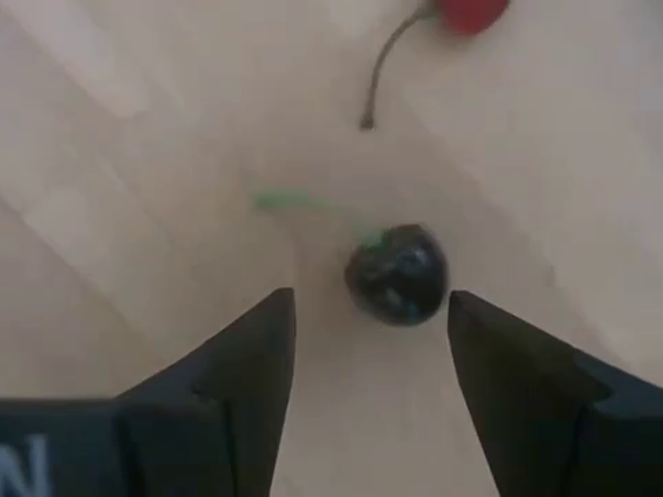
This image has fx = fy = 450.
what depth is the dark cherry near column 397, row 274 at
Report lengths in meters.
roughly 0.116 meters

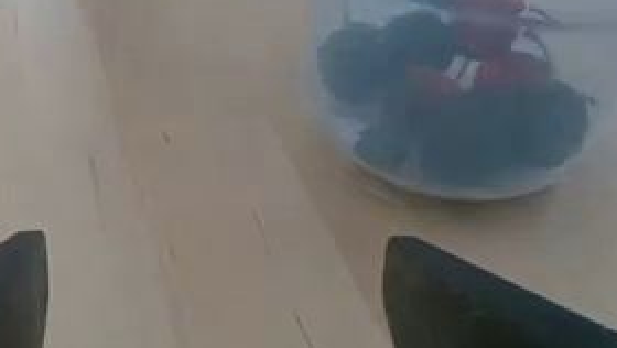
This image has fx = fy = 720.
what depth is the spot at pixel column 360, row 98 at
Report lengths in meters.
roughly 0.195 meters

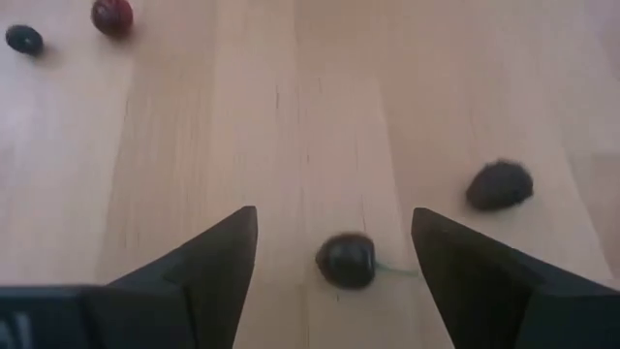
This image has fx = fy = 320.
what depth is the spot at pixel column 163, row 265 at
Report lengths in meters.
roughly 0.067 meters

